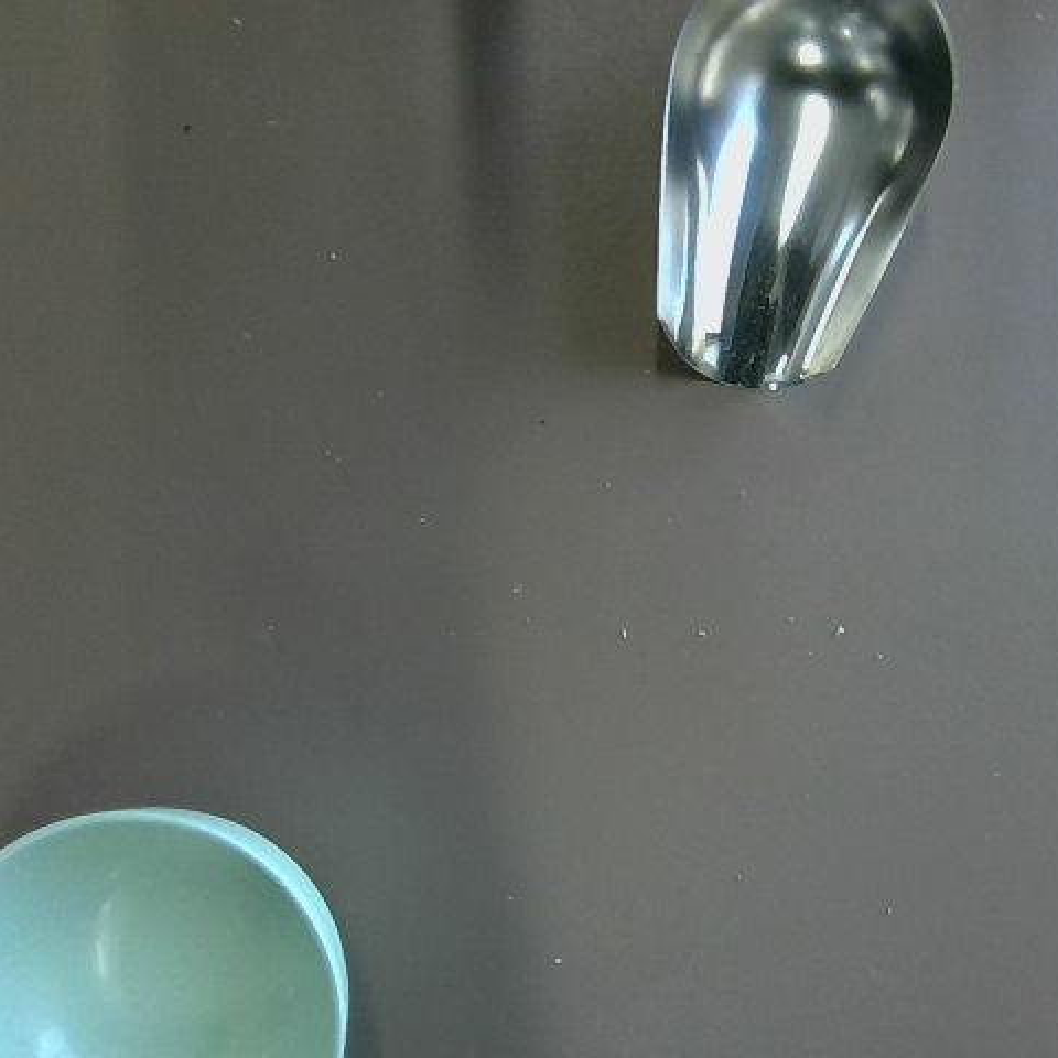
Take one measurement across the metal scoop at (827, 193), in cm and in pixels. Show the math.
Actual size ≈ 9.1 cm
Edges: (660, 190), (920, 196)
Size in pixels = sqrt((920 - 660)^2 + (196 - 190)^2) = 260 px
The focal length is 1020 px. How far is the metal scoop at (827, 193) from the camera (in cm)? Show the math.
Depth = focal length * actual size / size in pixels = 1020 * 9.1 / 260 = 35.7 cm
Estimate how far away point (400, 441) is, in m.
0.373
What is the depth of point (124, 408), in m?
0.368
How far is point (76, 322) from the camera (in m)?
0.367
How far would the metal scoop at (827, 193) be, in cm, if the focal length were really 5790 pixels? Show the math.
Depth = focal length * actual size / size in pixels = 5790 * 9.1 / 260 = 202.7 cm
